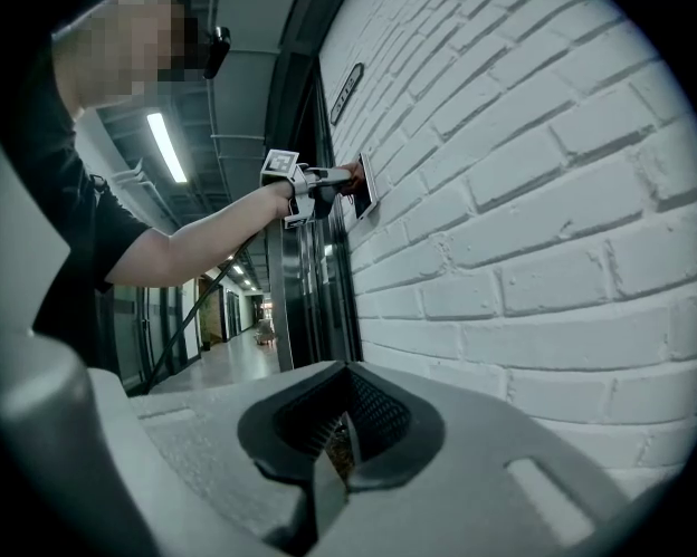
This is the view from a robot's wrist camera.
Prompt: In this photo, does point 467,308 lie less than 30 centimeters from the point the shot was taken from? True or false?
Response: true

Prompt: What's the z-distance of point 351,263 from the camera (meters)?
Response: 0.490 meters

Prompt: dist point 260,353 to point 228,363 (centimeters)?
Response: 77.3 centimeters

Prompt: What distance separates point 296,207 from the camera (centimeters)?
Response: 32.5 centimeters

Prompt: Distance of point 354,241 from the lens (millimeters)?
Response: 463 millimeters

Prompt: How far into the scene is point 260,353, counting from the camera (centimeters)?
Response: 345.3 centimeters

